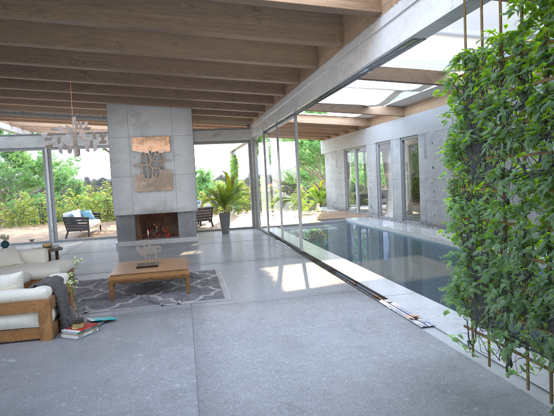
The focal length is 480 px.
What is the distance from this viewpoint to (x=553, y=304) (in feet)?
9.23

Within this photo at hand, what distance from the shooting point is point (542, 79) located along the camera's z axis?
281 centimetres

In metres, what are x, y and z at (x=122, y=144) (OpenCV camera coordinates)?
(-3.79, -1.56, 11.78)

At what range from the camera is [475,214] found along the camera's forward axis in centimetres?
344

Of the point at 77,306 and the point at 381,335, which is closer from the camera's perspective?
the point at 381,335

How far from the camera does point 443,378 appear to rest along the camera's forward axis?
348 cm

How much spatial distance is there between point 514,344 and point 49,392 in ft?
10.8

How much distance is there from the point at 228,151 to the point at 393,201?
5317mm

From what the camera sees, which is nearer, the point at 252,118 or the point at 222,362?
the point at 222,362

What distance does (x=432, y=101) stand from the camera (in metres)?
12.5

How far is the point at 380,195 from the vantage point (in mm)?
16051

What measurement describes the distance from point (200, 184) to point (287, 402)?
1152 centimetres

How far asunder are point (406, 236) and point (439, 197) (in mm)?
1521

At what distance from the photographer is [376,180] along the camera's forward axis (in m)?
16.1

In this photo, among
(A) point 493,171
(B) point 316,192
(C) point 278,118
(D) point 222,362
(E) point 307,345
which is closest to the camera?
(A) point 493,171

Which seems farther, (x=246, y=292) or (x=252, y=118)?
(x=252, y=118)

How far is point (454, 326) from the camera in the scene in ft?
15.1

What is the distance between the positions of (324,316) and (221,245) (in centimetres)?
627

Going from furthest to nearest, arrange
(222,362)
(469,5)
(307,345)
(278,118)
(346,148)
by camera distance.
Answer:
(346,148) → (278,118) → (307,345) → (222,362) → (469,5)

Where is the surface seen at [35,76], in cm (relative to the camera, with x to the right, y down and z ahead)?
(-433, -236, 861)

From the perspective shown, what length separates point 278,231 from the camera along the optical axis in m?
11.9

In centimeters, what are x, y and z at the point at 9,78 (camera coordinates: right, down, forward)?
(-482, -234, 865)

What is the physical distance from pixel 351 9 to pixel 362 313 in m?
3.17
